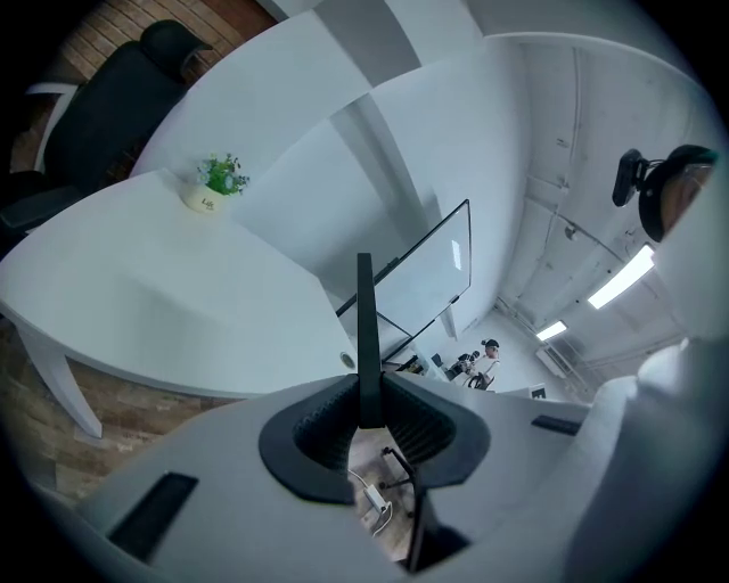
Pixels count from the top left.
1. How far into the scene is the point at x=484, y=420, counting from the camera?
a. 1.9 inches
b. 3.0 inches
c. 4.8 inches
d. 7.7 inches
a. 1.9 inches
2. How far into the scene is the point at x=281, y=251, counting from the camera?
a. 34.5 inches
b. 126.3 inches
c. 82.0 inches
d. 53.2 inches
a. 34.5 inches
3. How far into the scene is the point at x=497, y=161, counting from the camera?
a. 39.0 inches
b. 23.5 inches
a. 39.0 inches
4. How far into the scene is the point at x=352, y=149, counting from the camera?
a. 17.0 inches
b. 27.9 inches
b. 27.9 inches
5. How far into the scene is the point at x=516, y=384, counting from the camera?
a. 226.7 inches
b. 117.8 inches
b. 117.8 inches
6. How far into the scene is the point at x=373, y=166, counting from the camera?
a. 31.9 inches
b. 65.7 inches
a. 31.9 inches
